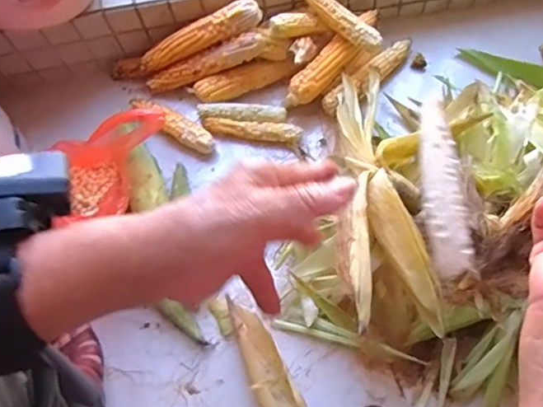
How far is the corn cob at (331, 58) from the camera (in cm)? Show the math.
Edge pixels: (286, 106), (377, 17)
Physical span: about 21.4 cm
Span in pixels = sqrt((377 - 286)^2 + (106 - 17)^2) = 127 px
Focal length: about 500 px
Distance = focal length * physical span / span in pixels = 500 * 21.4 / 127 = 84.3 cm
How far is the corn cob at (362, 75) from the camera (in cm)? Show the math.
Edge pixels: (322, 107), (411, 45)
Physical span: about 18.8 cm
Span in pixels = sqrt((411 - 322)^2 + (107 - 45)^2) = 108 px
Distance = focal length * physical span / span in pixels = 500 * 18.8 / 108 = 87.0 cm
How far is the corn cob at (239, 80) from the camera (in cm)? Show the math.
Edge pixels: (195, 96), (294, 63)
Physical span: about 17.6 cm
Span in pixels = sqrt((294 - 195)^2 + (96 - 63)^2) = 104 px
Distance = focal length * physical span / span in pixels = 500 * 17.6 / 104 = 84.6 cm
